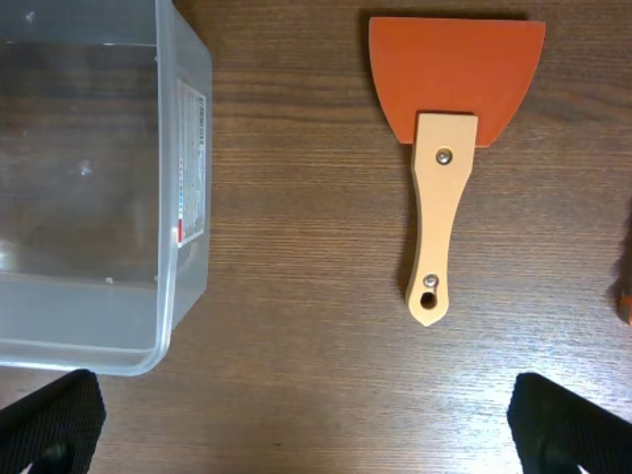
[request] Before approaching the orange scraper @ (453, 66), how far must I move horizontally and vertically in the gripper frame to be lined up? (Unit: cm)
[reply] right by 8.7 / up by 5.8
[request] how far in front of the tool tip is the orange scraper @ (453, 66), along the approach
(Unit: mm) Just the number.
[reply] 194
